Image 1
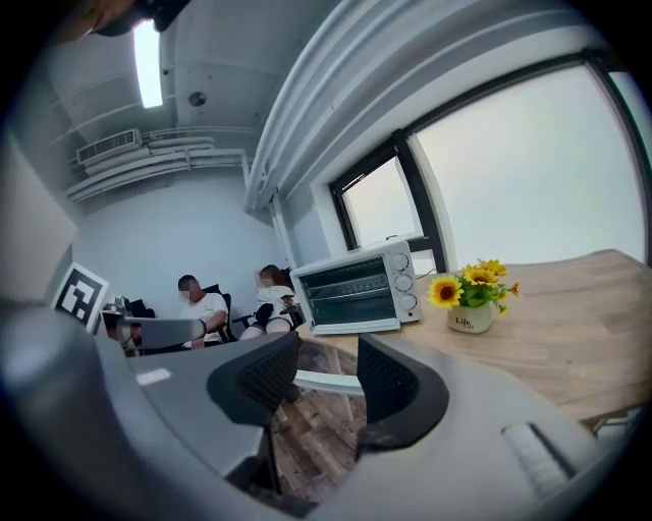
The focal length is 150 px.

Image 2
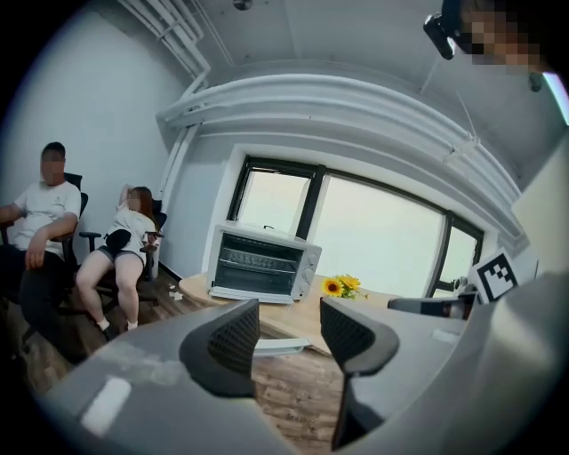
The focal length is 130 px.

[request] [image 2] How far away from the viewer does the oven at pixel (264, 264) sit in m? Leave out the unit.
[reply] 0.51
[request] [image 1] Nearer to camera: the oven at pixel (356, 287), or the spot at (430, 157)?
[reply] oven at pixel (356, 287)
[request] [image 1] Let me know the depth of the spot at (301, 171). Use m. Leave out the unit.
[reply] 1.59
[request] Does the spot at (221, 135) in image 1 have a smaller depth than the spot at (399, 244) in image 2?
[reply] No.
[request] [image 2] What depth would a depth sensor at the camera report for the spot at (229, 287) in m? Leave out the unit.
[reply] 0.47
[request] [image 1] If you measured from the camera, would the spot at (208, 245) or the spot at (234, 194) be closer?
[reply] spot at (208, 245)
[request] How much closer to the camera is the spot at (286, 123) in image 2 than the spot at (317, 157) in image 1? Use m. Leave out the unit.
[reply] 0.24
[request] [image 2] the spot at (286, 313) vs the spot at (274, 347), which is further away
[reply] spot at (286, 313)
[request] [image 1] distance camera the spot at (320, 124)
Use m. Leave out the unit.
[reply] 0.97
